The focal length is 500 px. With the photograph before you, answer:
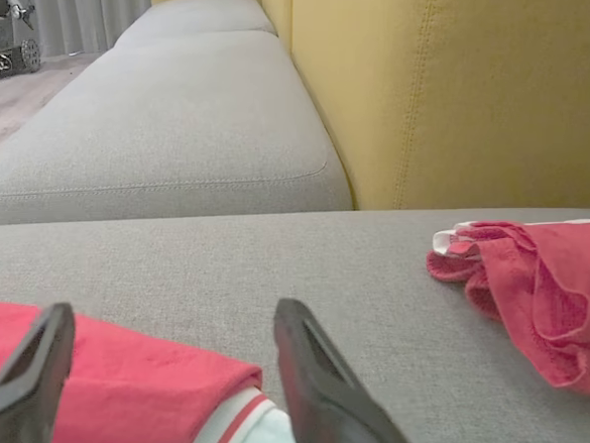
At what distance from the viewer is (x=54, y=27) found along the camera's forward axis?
349.2cm

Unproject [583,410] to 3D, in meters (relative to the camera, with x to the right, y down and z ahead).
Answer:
(0.144, 0.097, 0.282)

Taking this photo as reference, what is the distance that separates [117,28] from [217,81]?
305.8cm

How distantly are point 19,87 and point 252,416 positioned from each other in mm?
3092

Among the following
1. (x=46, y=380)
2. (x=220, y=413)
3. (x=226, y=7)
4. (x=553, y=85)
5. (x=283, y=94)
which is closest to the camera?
(x=46, y=380)

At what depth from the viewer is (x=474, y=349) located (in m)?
0.316

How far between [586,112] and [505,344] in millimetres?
375

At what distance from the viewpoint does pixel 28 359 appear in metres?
0.084

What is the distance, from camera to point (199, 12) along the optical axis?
2.085m

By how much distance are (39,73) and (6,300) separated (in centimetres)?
324.1

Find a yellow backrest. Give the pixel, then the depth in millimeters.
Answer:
(489,24), 553 millimeters

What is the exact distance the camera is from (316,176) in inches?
27.50

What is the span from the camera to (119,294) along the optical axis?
0.345 metres

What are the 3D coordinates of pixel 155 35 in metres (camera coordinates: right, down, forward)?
(-0.461, -0.620, 1.663)

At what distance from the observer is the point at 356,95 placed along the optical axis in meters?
0.735

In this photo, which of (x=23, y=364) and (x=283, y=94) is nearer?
(x=23, y=364)

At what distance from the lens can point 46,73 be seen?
3043 millimetres

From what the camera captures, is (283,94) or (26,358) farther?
(283,94)
